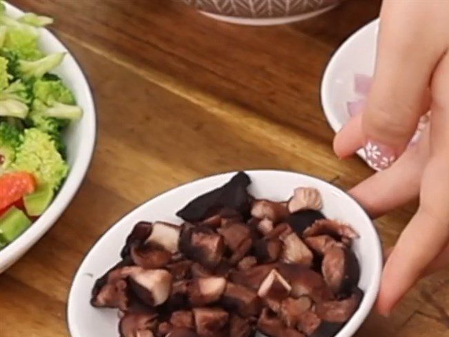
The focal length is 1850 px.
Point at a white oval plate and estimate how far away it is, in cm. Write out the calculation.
Pixel: (164, 206)
Edge pixels: (70, 333), (376, 237)
Span in the image = √((376 − 70)² + (333 − 237)²) = 321 px
Real span ≈ 13.1 cm
Distance from the camera = focal length × real span ÷ span in the image = 1850 × 13.1 ÷ 321 = 75.5 cm
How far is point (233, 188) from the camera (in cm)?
78.3
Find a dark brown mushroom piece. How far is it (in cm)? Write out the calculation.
Pixel: (219, 200)
Edge pixels: (180, 217), (250, 181)
Span in the image = √((250 − 180)² + (217 − 181)²) = 79 px
Real span ≈ 3.3 cm
Distance from the camera = focal length × real span ÷ span in the image = 1850 × 3.3 ÷ 79 = 77.3 cm
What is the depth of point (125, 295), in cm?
74.6
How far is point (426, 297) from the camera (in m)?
0.78
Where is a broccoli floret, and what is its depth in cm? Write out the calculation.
Pixel: (41, 159)
Edge pixels: (23, 134), (58, 186)
Span in the image = √((58 − 23)² + (186 − 134)²) = 63 px
Real span ≈ 2.7 cm
Distance from the camera = focal length × real span ÷ span in the image = 1850 × 2.7 ÷ 63 = 79.3 cm
